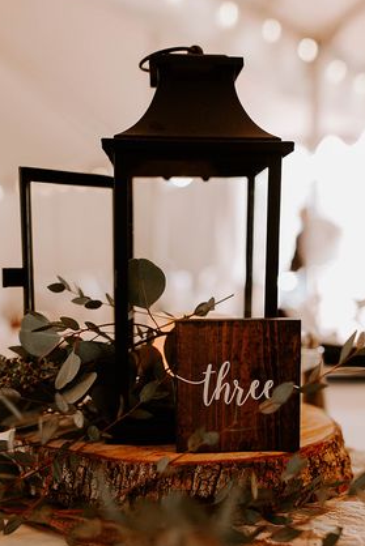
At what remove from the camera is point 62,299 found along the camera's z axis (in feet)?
15.7

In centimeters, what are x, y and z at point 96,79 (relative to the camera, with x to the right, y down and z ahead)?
(-64, -143, 474)

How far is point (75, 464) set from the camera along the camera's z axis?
53cm

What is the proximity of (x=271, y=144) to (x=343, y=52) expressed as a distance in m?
4.13

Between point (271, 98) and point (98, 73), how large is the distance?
1.31 meters

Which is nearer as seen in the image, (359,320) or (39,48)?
(359,320)

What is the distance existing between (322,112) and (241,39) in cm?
75

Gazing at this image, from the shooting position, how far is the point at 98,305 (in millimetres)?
571

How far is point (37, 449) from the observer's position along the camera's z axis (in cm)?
57

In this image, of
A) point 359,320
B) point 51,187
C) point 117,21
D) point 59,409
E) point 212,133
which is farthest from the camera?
point 117,21

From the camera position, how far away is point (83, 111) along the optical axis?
494 centimetres

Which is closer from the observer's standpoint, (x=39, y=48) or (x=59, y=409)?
(x=59, y=409)

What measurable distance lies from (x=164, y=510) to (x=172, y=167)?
428 millimetres

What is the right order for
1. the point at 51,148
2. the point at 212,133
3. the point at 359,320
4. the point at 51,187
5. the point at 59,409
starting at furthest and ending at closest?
the point at 51,148, the point at 359,320, the point at 51,187, the point at 212,133, the point at 59,409

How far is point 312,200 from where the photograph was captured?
435 centimetres

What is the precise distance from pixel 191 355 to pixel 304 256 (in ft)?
3.82

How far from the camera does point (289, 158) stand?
5.47 m

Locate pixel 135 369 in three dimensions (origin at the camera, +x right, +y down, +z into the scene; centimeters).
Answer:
(-5, 10, 59)

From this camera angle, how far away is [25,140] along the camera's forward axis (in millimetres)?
5773

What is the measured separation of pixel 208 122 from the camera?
0.59 metres

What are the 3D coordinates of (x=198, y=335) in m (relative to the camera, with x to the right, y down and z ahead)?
(0.01, 0.06, 0.54)

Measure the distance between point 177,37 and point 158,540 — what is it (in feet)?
14.4

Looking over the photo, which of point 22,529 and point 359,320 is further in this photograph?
point 359,320
